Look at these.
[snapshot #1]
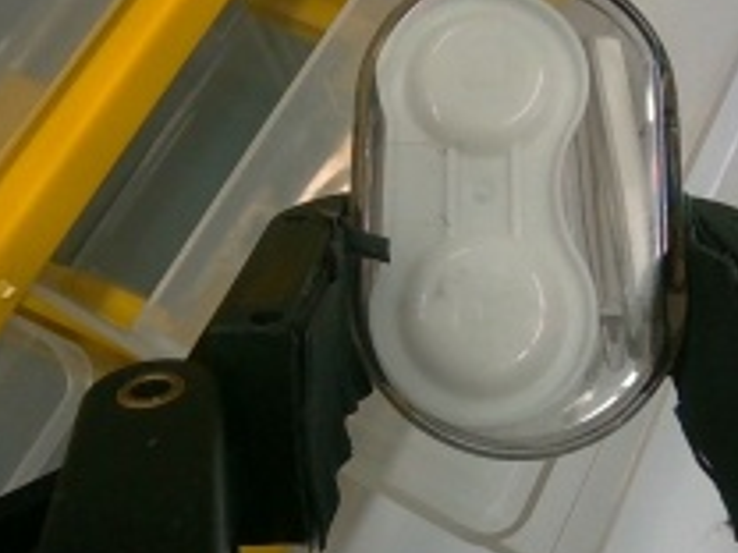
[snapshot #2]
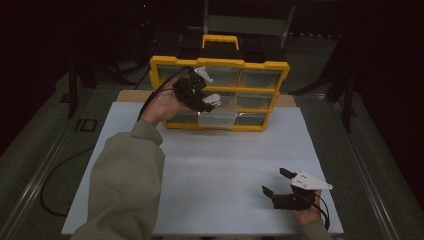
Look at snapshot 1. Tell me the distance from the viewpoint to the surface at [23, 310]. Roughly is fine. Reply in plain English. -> The surface at [23, 310] appears at a camera distance of 13cm.
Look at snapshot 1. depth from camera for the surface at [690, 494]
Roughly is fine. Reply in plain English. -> Looking through the camera, the surface at [690, 494] is about 28cm away.
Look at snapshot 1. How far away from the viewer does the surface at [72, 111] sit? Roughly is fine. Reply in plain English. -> From where the picture was taken, the surface at [72, 111] is about 12cm away.
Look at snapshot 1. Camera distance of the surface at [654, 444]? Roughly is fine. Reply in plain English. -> The estimated depth of the surface at [654, 444] from the camera is 29cm.
